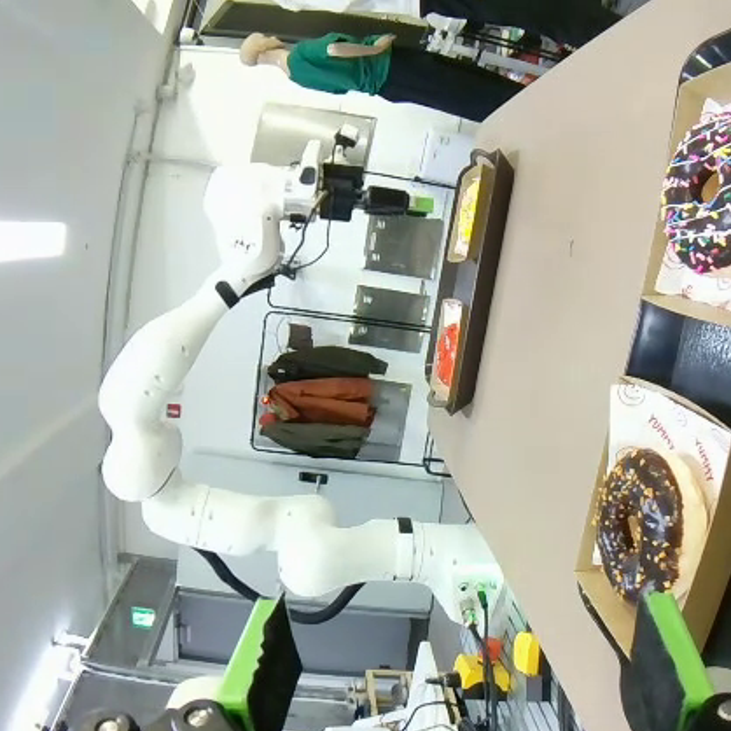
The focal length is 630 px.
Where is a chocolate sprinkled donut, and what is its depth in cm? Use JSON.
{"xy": [640, 492], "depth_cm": 34.9}
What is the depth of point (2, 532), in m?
2.430
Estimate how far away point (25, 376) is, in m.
2.531
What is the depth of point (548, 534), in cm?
57.5
